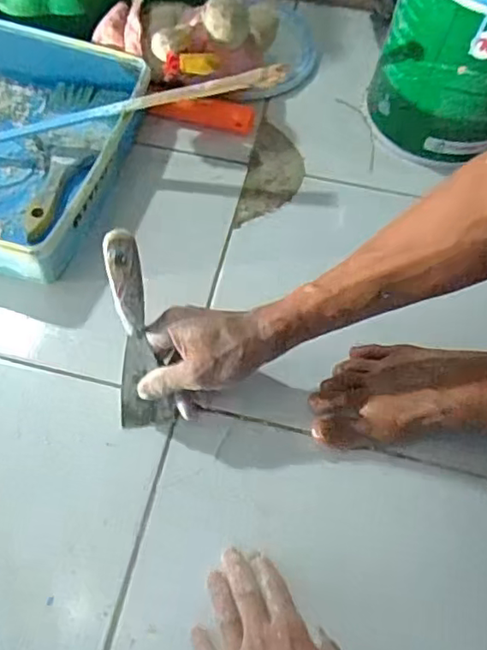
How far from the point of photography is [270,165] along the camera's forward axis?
681 mm

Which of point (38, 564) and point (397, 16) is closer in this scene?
point (38, 564)

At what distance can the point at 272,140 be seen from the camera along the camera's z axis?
69.5cm

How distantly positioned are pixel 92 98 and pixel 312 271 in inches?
12.80

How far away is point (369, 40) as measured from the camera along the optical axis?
799 millimetres

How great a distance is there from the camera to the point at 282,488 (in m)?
0.503

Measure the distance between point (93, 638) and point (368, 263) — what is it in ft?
1.158

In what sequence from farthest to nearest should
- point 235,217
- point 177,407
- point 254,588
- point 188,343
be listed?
point 235,217, point 177,407, point 188,343, point 254,588

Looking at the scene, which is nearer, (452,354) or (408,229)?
(408,229)

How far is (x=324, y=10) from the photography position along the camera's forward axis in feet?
2.610

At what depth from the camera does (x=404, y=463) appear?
0.516 metres

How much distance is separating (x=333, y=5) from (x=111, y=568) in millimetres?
733

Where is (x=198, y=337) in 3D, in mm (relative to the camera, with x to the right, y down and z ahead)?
(-38, 12, 459)

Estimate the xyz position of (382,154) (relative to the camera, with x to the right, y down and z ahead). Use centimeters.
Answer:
(15.3, -18.9, 70.4)

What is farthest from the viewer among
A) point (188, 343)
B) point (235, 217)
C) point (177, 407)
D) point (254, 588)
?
point (235, 217)

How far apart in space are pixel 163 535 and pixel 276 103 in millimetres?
517

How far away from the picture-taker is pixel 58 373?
0.527 metres

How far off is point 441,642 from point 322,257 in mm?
379

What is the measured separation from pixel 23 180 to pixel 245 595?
0.492 meters

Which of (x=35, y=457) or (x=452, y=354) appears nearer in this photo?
(x=35, y=457)

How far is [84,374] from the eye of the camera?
528 mm

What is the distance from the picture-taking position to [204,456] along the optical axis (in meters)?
0.502

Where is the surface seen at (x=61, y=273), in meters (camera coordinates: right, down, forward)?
(-0.183, -0.050, 0.564)
